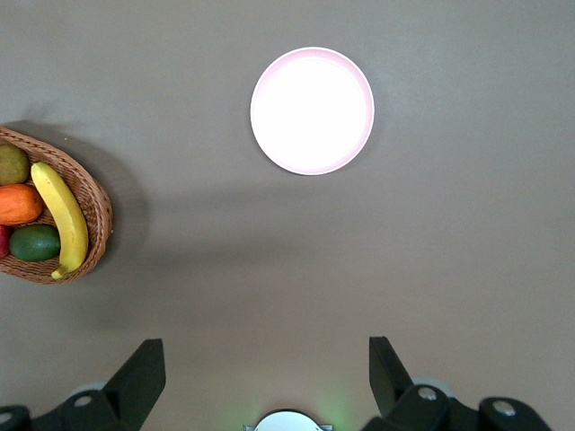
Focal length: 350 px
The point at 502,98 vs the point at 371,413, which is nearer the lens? the point at 502,98
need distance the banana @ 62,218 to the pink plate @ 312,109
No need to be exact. about 18 inches
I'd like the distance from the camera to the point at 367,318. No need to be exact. about 26 inches
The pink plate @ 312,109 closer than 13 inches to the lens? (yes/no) no
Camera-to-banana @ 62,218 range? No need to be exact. about 23 inches
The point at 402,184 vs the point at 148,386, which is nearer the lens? the point at 148,386
